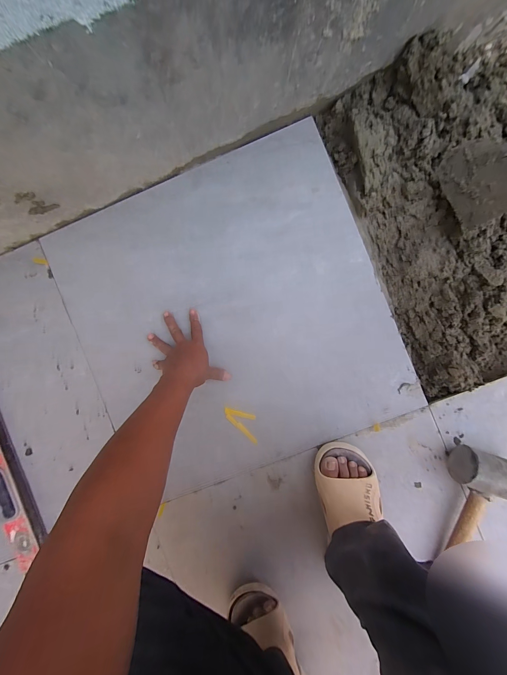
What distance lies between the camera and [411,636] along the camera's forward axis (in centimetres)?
22.5

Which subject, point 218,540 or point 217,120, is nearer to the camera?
point 217,120

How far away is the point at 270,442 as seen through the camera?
51.8cm

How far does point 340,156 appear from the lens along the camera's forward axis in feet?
1.655

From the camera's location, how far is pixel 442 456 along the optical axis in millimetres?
496

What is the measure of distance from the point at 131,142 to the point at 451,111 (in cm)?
53.1

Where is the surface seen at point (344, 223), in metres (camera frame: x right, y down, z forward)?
(0.175, -0.218, 0.500)

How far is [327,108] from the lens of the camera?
503mm

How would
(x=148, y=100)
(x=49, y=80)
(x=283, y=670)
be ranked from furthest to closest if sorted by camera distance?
(x=283, y=670)
(x=148, y=100)
(x=49, y=80)

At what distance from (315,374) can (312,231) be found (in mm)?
278

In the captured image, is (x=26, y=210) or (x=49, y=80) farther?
(x=26, y=210)

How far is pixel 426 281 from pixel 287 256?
268 millimetres

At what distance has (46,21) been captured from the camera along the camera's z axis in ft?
0.840

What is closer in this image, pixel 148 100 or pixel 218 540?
pixel 148 100

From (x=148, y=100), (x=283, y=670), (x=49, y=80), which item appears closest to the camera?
(x=49, y=80)

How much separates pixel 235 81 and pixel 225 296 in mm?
328

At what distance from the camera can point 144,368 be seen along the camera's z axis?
52.5cm

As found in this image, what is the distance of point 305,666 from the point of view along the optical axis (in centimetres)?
49.8

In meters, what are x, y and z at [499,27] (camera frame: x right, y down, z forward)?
(0.445, -0.562, 0.471)

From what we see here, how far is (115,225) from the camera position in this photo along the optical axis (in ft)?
1.740

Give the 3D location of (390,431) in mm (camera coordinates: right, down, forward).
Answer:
(262, 181, 499)

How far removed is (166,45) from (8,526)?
32.71 inches

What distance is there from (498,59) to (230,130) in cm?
54.6
